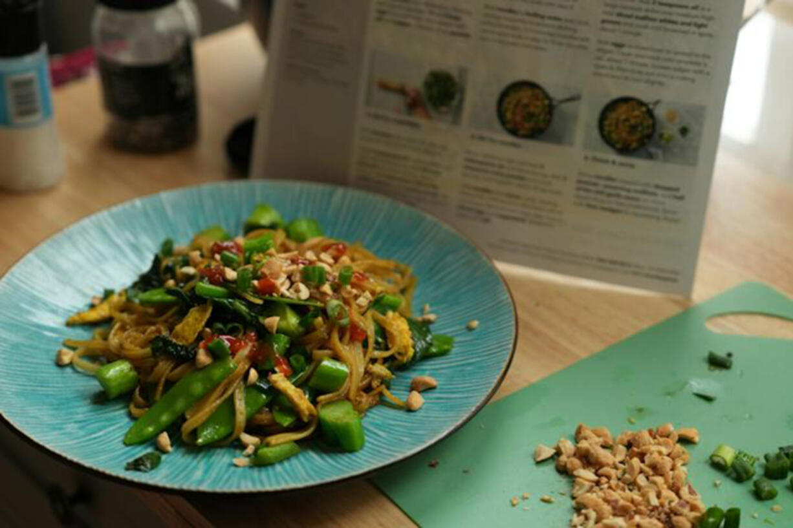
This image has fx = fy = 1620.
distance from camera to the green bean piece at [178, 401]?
30.7 in
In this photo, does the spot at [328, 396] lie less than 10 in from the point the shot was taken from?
no
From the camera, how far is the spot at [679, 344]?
34.0 in
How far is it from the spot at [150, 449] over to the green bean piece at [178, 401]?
1.1 in
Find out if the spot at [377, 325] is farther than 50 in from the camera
no
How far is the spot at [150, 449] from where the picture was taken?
30.3 in
